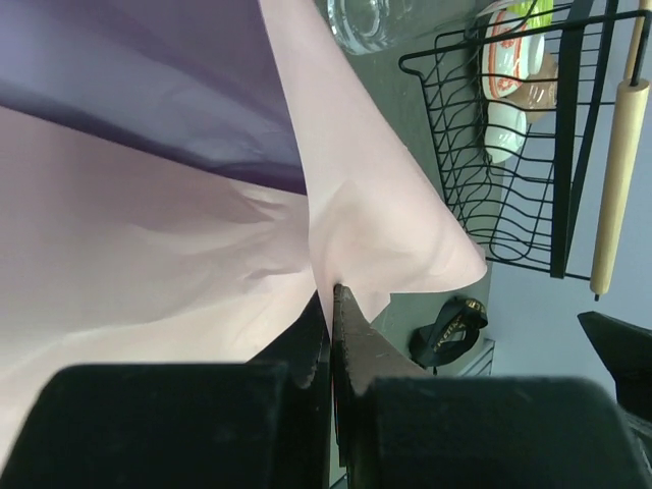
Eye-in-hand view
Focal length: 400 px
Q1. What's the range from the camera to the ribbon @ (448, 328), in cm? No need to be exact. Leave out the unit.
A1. 62

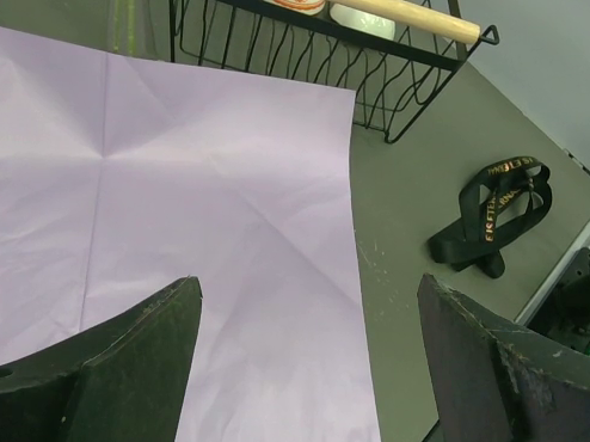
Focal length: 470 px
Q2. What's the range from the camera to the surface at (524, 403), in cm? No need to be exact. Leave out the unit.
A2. 7

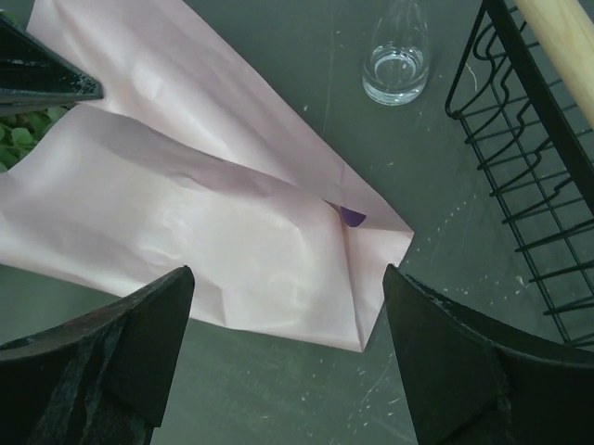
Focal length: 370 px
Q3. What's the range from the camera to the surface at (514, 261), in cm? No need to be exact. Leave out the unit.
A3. 33

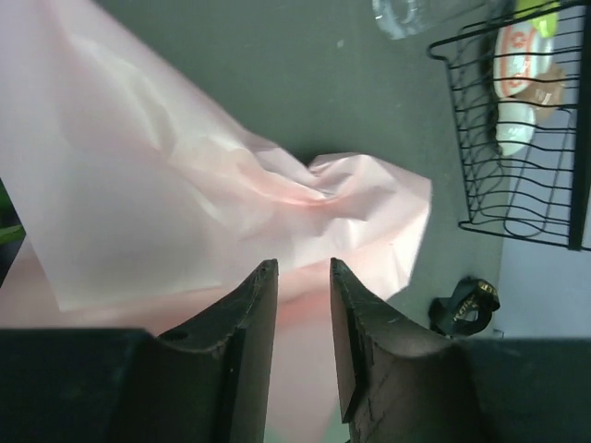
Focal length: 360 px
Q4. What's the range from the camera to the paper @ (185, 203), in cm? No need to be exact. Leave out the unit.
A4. 22

